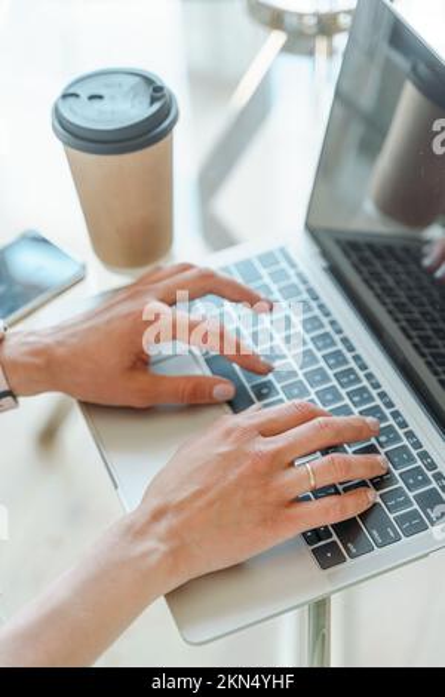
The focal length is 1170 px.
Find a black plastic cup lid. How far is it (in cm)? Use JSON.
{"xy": [114, 111], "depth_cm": 81.6}
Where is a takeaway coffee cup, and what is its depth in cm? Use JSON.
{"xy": [120, 162], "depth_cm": 81.3}
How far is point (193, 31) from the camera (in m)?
1.070
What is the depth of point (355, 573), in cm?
70.5
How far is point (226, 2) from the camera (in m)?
1.082
